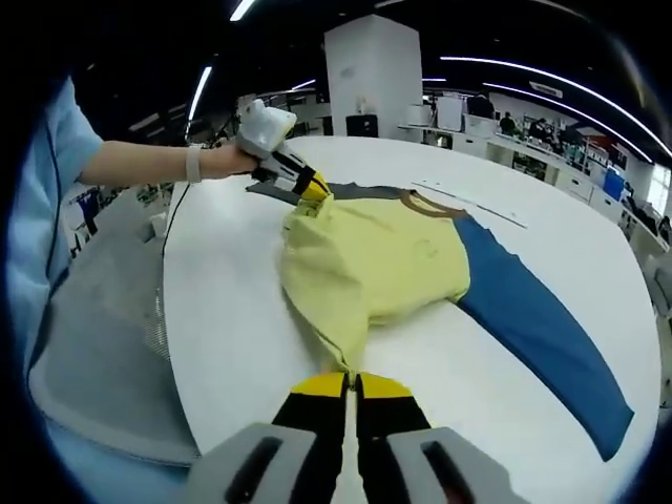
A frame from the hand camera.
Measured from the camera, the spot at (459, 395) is 5.5 in away.
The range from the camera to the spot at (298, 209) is 14.7 in.
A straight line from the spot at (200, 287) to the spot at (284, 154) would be 9.5 in long.
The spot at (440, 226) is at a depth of 12.8 in.
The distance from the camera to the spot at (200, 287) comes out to 10.4 in.
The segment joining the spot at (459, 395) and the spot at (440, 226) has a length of 10.1 in.
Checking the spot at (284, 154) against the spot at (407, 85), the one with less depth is the spot at (284, 154).
